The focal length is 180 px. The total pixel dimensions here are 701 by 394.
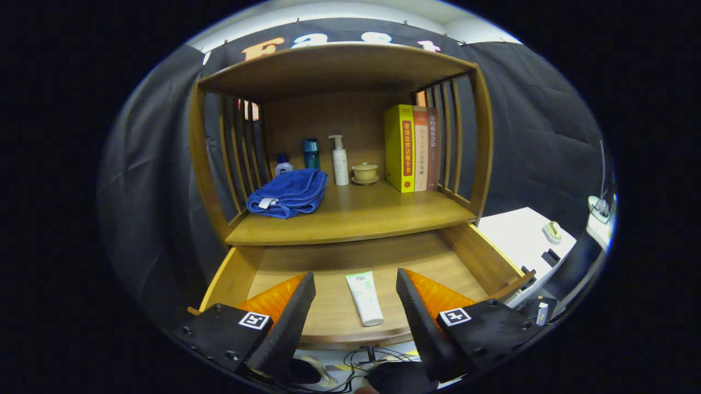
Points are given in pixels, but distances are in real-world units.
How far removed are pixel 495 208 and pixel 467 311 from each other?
1.549 metres

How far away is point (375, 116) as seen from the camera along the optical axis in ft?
1.910

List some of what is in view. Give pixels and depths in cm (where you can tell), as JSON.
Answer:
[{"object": "lidded tea bowl", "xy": [365, 173], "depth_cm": 58.9}, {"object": "white pump bottle", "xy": [339, 160], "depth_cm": 59.4}, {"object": "white table", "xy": [520, 241]}, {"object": "folded blue towel", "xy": [288, 192], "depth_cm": 41.1}, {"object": "wooden countertop", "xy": [361, 216], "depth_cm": 40.0}, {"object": "wooden drawer", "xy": [471, 254], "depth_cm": 33.4}]

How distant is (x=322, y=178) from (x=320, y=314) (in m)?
0.379

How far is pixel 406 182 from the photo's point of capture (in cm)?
51.2

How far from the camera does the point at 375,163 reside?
65.7 centimetres

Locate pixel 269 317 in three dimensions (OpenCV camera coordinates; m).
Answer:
(-0.045, 0.068, 0.067)

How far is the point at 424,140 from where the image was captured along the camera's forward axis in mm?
469

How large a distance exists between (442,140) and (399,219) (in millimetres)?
334

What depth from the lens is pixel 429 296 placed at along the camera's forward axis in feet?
0.318

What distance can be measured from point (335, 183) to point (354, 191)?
0.123m

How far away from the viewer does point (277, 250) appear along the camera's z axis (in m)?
0.457

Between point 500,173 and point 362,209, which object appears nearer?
point 362,209

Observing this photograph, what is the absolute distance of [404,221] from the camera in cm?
36.4

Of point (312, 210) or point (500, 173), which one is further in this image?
point (500, 173)

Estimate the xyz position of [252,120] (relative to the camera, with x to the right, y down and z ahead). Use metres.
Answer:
(-0.329, -0.307, 0.443)

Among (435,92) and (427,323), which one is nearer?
(427,323)

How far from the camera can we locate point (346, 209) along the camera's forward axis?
0.439 meters
